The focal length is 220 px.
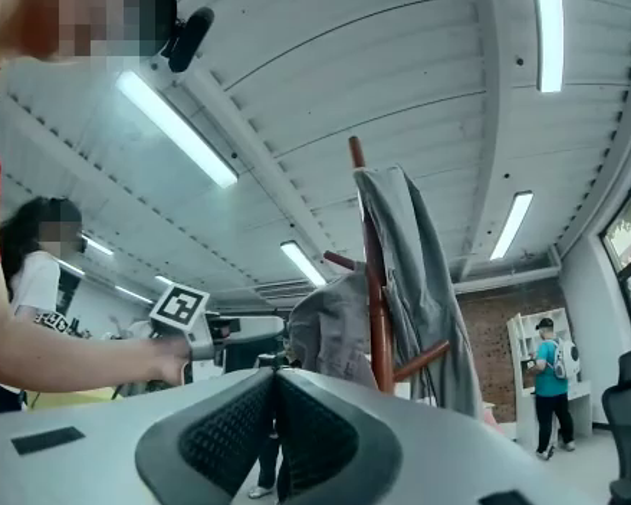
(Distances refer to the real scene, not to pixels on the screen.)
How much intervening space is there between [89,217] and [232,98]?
349.7 centimetres

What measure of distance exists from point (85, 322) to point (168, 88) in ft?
16.66

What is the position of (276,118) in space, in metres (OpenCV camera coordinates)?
(-0.289, -1.103, 1.604)

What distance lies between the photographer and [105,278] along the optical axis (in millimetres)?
3542

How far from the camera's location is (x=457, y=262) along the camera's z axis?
3315mm

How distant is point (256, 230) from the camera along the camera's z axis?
293.3 centimetres

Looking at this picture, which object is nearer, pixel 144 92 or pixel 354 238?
pixel 144 92

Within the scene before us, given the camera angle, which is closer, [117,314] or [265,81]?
[265,81]

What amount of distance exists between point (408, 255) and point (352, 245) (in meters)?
2.86

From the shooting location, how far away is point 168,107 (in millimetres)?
1102

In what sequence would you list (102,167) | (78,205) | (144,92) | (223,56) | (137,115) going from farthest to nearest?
1. (78,205)
2. (102,167)
3. (137,115)
4. (223,56)
5. (144,92)

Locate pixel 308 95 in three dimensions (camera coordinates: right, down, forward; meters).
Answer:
(-0.019, -1.187, 1.451)

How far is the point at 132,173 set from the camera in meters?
1.95

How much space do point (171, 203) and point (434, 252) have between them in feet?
9.88

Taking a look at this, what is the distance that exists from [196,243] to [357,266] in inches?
137.97

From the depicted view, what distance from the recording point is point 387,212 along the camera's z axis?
349 mm

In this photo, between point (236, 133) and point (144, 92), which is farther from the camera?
point (236, 133)

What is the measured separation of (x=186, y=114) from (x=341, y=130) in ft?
4.41

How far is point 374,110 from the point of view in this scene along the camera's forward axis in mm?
1541

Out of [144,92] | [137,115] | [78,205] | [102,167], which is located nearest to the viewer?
[144,92]

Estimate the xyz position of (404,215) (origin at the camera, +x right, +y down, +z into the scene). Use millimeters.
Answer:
(150, -62, 360)

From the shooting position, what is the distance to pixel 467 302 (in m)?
3.39

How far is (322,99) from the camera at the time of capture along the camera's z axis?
148.4 centimetres
